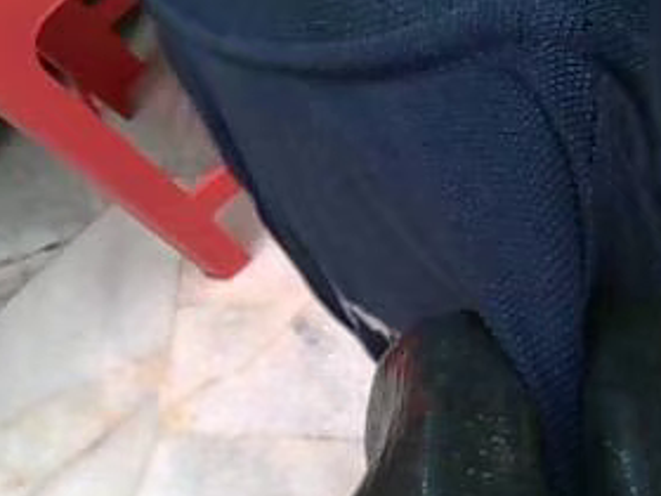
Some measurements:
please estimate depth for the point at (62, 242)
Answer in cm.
123 centimeters

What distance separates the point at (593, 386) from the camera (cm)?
7 centimeters

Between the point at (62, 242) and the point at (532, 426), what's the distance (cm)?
121 centimeters

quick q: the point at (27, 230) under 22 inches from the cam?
no

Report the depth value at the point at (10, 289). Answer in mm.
1247 millimeters

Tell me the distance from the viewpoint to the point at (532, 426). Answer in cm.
7 centimeters

